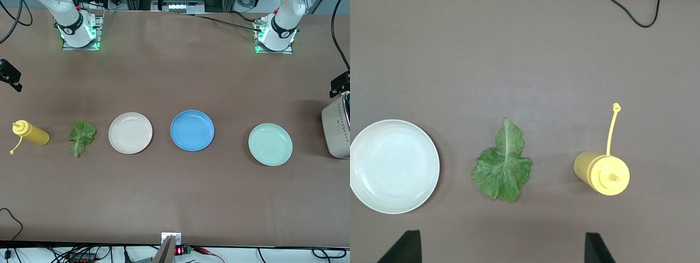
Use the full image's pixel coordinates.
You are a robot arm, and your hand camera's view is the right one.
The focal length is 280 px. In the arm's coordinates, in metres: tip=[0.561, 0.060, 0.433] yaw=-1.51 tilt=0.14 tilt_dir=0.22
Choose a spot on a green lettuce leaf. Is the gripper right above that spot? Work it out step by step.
Green lettuce leaf: pixel (502, 169)
Spot straight below the gripper: (521, 171)
Offset right in the picture ~ -0.039 m
Offset up in the picture ~ 0.005 m
Picture right, in the arm's axes = (cos(yaw), sin(yaw)) = (cos(-1.51), sin(-1.51)) = (0.061, -0.998)
Picture up, in the arm's axes = (-sin(yaw), cos(yaw)) = (0.998, 0.061)
Move = offset right * picture right + offset up * picture up = -0.039 * (0.061, -0.998) + 0.005 * (0.998, 0.061) = (0.003, 0.039) m
Target = tip + move = (0.561, 0.060) + (0.003, 0.039) = (0.564, 0.099) m
Length of the move = sqrt(0.003**2 + 0.039**2) = 0.039 m
Lined up (within 0.02 m)? 0.039 >= 0.02, so no
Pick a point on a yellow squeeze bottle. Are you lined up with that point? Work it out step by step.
Yellow squeeze bottle: pixel (602, 173)
Spot straight below the gripper: (521, 171)
Offset right in the picture ~ 0.129 m
Offset up in the picture ~ 0.010 m
Picture right, in the arm's axes = (cos(yaw), sin(yaw)) = (cos(-1.51), sin(-1.51)) = (0.061, -0.998)
Picture up, in the arm's axes = (-sin(yaw), cos(yaw)) = (0.998, 0.061)
Move = offset right * picture right + offset up * picture up = 0.129 * (0.061, -0.998) + 0.010 * (0.998, 0.061) = (0.018, -0.128) m
Target = tip + move = (0.561, 0.060) + (0.018, -0.128) = (0.579, -0.068) m
Length of the move = sqrt(0.018**2 + (-0.128)**2) = 0.129 m
Lined up (within 0.02 m)? 0.129 >= 0.02, so no
